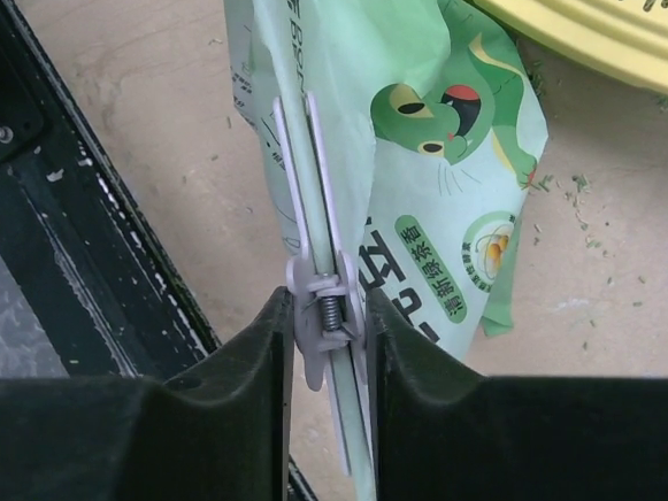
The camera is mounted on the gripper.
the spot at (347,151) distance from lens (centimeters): 18.2
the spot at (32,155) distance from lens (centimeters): 36.3
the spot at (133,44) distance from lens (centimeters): 35.0
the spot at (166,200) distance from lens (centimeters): 35.2
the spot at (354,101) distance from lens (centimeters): 18.3
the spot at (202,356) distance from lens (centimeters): 34.9
